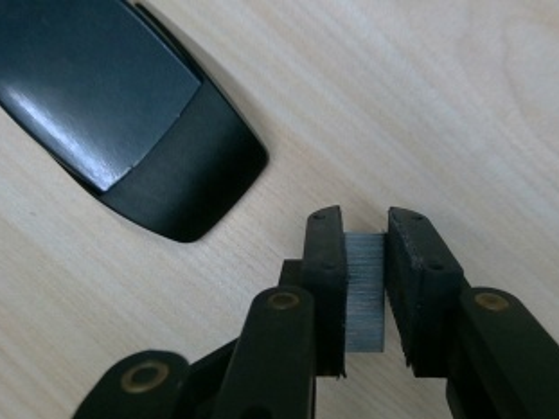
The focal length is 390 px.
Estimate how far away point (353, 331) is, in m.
0.102
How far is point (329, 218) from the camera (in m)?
0.095
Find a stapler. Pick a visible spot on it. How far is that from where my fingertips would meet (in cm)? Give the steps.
Where the fingertips would meet: at (360, 245), depth ≈ 11.2 cm
Stapler: at (119, 108), depth ≈ 10.8 cm
Ahead = object depth - fingertip depth = 10.8 - 11.2 = -0.4 cm
Right of the fingertips ≈ -6.8 cm
Down from the fingertips ≈ -3.8 cm
Total distance = √(ahead² + right² + down²) = √((-0.4)² + (-6.8)² + (-3.8)²) = 7.8 cm
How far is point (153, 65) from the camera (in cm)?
10.8
